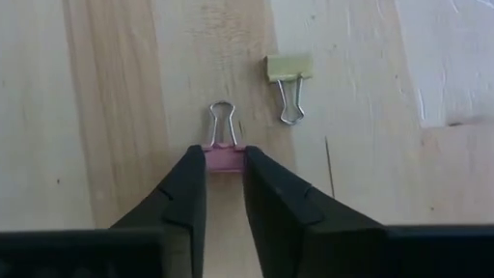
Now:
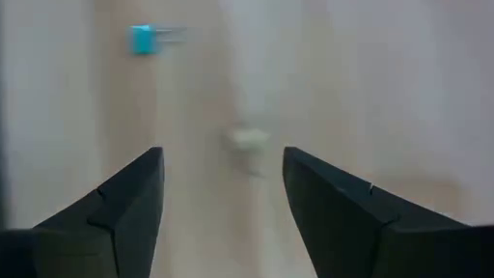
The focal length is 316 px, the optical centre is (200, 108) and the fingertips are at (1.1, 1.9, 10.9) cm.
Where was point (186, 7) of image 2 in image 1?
out of view
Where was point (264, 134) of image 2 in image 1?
[310, 60]
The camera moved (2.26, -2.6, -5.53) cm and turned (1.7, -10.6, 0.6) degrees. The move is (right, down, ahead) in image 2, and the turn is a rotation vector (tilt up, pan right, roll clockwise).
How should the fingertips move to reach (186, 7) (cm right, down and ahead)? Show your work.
In image 1: out of view, so can't triangulate
Estimated depth ≈ 16.6 cm
Right of the camera = (x - centre x) · depth / focal length = (186 - 200) · 16.6 / 316 = -0.7 cm
Down from the camera = (y - centre y) · depth / focal length = (7 - 108) · 16.6 / 316 = -5.3 cm
From the fingertips = (right, down, depth) - fingertips = (-0.7, -5.3, 16.6) - (1.1, 1.9, 10.9) = (-1.8, -7.2, 5.7) cm
Between the fingers? no
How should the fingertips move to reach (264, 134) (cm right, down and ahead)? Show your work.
In image 1: (310, 60)
Lens distortion: small
Corrected for the turn = (310, 60) rotated by (-1.7, 10.6, -0.6) degrees = (380, 64)
Disparity in x = 380 - 264 = 116 px
Pixels from centre = 380 - 200 = 180 px
Depth = (focal length · move right - pixels from centre · move ahead) / disparity = (316 · 2.26 - 180 · (-5.53)) / 116 = (714.16 - (-995.4)) / 116 = 1709.56 / 116 = 14.7 cm
Right of the camera = (x - centre x) · depth / focal length = (264 - 200) · 14.7 / 316 = 3.0 cm
Down from the camera = (y - centre y) · depth / focal length = (134 - 108) · 14.7 / 316 = 1.2 cm
From the fingertips = (right, down, depth) - fingertips = (3.0, 1.2, 14.7) - (1.1, 1.9, 10.9) = (1.9, -0.7, 3.8) cm
Between the fingers? no
